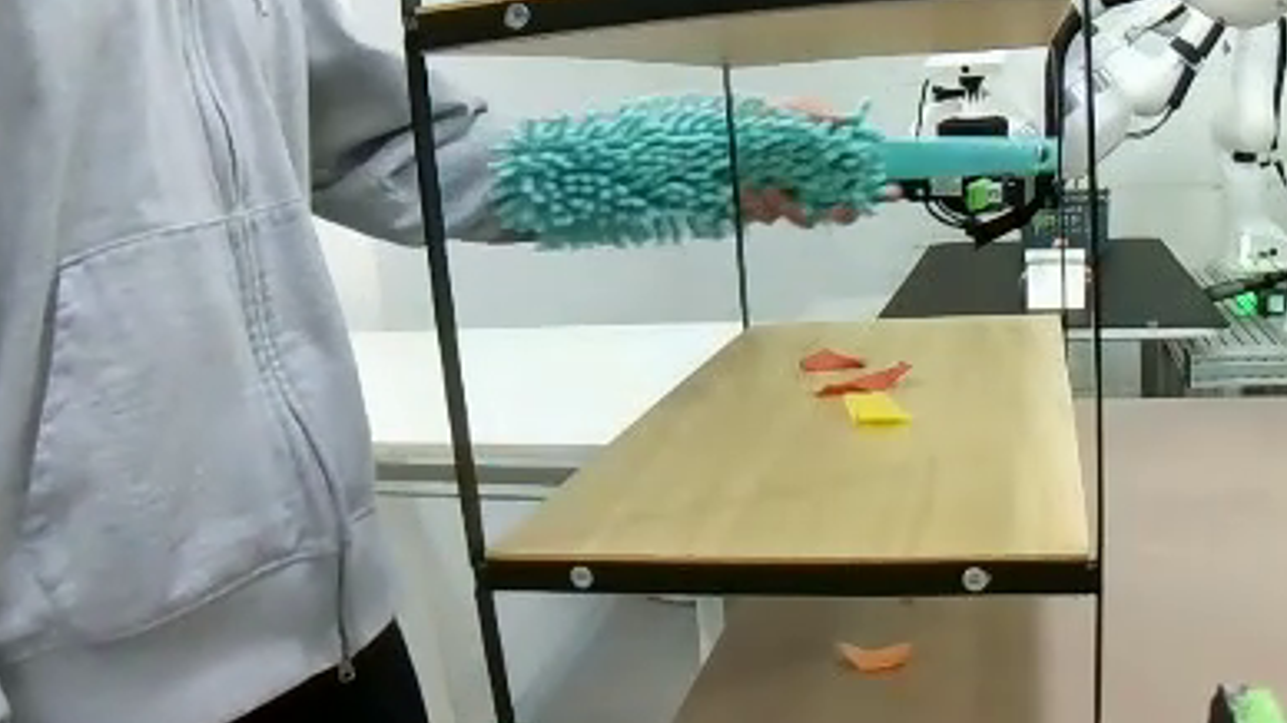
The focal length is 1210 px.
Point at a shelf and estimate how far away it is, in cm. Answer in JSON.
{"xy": [814, 482], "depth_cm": 43.6}
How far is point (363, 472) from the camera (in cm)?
65.0
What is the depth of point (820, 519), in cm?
39.3
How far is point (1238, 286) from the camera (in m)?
2.402
